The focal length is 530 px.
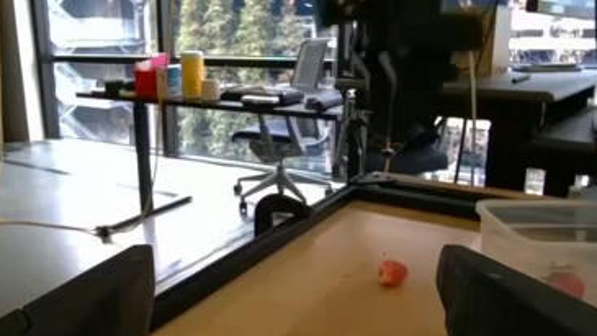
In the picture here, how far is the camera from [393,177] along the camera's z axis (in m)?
0.891

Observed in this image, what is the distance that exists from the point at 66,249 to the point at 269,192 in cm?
128.0

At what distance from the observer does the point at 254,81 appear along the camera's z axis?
357.0 cm

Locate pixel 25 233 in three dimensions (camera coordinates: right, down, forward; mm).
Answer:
(-1451, 347, 2682)

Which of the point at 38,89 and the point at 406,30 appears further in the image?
the point at 38,89

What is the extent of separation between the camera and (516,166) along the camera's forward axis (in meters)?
1.028

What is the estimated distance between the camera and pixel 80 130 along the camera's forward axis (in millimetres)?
4325

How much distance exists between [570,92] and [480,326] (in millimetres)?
1096

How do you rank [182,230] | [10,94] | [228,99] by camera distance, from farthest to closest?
[10,94]
[182,230]
[228,99]

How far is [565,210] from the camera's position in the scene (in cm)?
60.6

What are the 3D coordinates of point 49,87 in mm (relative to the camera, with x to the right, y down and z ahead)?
(-2116, -683, 4343)

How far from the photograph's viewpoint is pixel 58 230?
275.0cm

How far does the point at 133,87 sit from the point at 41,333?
258.3 centimetres

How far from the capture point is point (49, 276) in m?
2.250

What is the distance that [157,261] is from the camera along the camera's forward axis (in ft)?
7.969

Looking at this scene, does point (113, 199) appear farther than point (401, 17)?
Yes

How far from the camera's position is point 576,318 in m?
0.076

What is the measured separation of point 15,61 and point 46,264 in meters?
2.440

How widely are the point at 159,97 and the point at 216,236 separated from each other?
0.807 metres

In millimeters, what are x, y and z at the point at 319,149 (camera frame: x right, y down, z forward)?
(111, -99, 2998)

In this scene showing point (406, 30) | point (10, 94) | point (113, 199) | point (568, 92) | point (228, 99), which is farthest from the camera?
point (10, 94)

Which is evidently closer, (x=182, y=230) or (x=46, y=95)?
(x=182, y=230)

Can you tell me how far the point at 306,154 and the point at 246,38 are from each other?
1007mm
